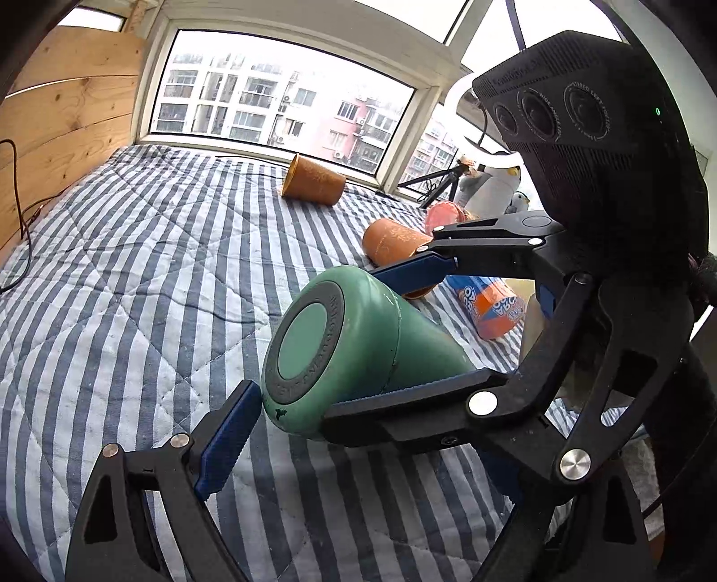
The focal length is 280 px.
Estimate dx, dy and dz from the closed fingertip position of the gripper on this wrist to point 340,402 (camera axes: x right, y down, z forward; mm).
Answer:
(-6, -2, -41)

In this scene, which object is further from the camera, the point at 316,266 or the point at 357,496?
the point at 316,266

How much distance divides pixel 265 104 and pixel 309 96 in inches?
4.41

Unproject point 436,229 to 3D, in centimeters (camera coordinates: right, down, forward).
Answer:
(4.8, -4.8, 16.5)

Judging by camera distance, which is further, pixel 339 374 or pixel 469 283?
pixel 469 283

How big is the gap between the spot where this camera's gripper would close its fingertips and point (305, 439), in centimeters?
5.2

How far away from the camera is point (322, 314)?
110 mm

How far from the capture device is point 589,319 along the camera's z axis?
71 millimetres

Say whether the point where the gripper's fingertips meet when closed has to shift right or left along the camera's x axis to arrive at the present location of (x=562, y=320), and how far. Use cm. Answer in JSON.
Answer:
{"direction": "right", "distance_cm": 6.2}

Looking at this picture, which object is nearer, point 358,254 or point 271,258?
point 271,258

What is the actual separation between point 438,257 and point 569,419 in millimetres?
294

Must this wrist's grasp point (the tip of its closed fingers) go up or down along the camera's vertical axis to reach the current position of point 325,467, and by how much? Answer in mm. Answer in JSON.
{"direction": "down", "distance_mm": 54}

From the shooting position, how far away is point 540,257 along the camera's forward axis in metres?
0.10

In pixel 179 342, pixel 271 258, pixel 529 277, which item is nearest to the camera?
pixel 529 277

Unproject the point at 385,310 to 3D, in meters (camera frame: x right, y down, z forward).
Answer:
(0.009, 0.002, 0.099)

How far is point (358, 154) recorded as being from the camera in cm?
68.7

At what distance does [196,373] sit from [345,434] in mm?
113

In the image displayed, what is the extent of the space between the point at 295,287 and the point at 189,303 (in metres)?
0.10

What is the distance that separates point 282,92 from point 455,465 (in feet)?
2.51

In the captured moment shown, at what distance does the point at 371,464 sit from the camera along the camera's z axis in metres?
0.14

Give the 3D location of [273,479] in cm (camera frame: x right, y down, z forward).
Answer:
(-4.4, 8.9, 11.6)

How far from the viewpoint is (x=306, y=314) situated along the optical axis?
0.12 m

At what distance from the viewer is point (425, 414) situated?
0.226 feet

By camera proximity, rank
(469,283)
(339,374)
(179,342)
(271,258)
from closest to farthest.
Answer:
(339,374) < (179,342) < (271,258) < (469,283)

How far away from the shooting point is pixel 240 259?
0.791 ft

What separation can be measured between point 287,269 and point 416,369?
0.619 ft

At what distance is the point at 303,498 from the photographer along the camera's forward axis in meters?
0.11
